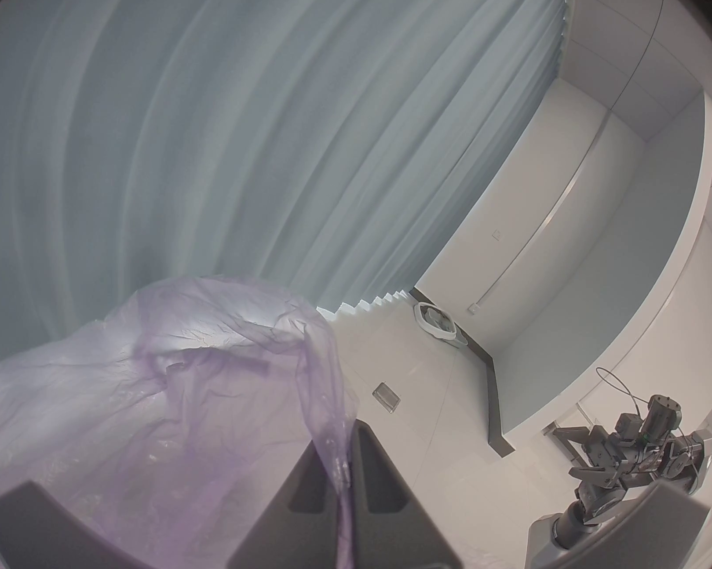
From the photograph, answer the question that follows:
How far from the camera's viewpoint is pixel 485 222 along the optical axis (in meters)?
1.885

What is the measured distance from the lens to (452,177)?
1103 millimetres

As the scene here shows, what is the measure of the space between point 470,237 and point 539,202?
0.704m

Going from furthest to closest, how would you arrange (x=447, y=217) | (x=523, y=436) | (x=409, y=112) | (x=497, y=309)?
(x=497, y=309), (x=447, y=217), (x=523, y=436), (x=409, y=112)

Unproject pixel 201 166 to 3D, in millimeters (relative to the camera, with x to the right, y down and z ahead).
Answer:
(-221, -179, 273)

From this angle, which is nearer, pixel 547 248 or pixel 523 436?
pixel 523 436

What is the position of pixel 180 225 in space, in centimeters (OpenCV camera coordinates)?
(-28.3, -10.3, 30.8)

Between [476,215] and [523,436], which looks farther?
[476,215]

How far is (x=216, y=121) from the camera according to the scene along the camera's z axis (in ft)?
0.809

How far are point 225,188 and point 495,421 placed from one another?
65.33 inches

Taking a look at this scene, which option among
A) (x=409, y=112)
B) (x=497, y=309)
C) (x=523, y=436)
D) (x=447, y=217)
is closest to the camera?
(x=409, y=112)

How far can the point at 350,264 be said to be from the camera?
3.280 ft

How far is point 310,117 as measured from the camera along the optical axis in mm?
399

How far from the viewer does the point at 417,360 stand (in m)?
1.318

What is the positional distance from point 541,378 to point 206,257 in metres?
1.698

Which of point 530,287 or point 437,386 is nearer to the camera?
point 437,386

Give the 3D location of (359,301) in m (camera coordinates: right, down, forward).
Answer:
(0.023, 0.103, 1.415)

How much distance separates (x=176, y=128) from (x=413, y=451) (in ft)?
3.630

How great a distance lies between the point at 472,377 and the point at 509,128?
1.796m

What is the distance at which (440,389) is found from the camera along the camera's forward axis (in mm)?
1182

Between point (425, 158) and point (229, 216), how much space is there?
28.14 inches

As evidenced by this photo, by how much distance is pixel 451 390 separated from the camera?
123.2cm

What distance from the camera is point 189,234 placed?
0.325 meters
